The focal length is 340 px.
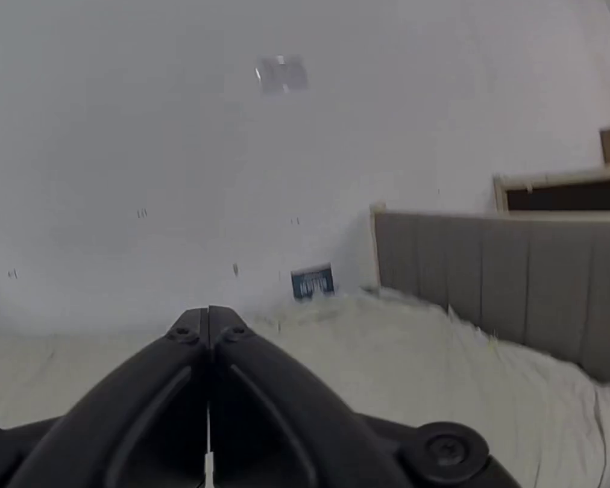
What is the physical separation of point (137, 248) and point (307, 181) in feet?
2.462

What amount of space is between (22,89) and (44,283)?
88.4 cm

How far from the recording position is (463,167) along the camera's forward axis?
166.4 centimetres

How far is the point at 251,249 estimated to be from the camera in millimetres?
1383

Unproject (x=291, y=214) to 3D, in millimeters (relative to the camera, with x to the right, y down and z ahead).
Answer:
(-55, -119, 1416)

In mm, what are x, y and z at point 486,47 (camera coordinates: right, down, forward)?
(1170, -1053, 1685)

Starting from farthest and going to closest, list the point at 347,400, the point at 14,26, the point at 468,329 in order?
the point at 14,26 → the point at 468,329 → the point at 347,400

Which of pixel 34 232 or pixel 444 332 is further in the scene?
pixel 34 232

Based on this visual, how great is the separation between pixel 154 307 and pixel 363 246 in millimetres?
922

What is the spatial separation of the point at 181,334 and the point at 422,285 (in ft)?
3.650

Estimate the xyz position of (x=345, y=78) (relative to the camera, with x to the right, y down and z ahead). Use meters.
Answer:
(0.216, -0.726, 1.434)

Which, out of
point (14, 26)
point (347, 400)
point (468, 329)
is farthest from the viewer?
point (14, 26)

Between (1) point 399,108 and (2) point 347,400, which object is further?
(1) point 399,108

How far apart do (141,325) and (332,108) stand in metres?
1.224

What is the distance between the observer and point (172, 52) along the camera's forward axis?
1196mm

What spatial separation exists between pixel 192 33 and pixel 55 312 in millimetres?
1371

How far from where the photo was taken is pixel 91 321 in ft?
4.011

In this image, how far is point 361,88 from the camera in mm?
1461

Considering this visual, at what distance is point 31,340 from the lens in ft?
3.327

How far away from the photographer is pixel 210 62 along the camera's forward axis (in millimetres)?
1251

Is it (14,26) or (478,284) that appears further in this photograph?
(14,26)

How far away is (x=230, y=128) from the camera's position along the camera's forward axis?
1.306 metres

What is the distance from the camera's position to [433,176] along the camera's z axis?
160.7cm
